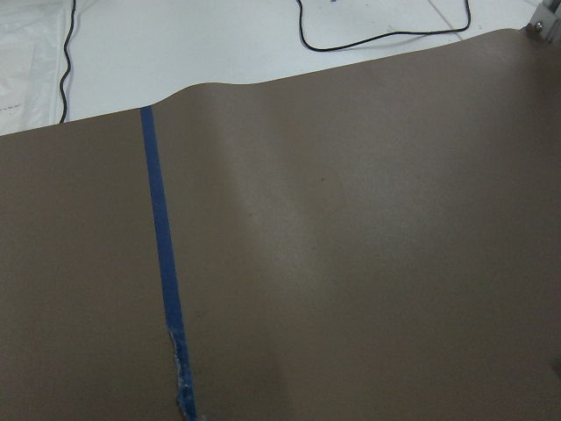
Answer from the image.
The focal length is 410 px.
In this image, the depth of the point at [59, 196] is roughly 30 centimetres.
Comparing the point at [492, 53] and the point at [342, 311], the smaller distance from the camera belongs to the point at [342, 311].
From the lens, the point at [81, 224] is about 29 centimetres away.
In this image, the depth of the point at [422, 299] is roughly 25 centimetres.
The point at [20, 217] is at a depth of 29 centimetres.
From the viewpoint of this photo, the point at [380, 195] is 30 centimetres away.
